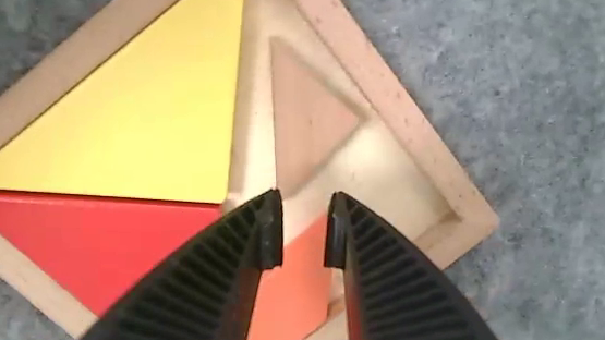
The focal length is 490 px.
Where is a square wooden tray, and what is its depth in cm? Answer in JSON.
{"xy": [401, 112], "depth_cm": 14.5}
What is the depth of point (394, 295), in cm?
9.2
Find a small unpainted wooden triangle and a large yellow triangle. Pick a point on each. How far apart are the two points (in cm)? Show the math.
Small unpainted wooden triangle: pixel (310, 113), depth ≈ 14.8 cm
Large yellow triangle: pixel (146, 119), depth ≈ 13.5 cm
Difference in the image plane ≈ 4.5 cm
Depth difference = 14.8 − 13.5 = 1.3 cm
Straight-line distance = √(difference in the image plane² + depth difference²) = √(4.5² + 1.3²) = 4.7 cm
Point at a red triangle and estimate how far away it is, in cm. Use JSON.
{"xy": [81, 239], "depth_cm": 14.0}
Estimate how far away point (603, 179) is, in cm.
16.8
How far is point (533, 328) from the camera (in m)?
0.18
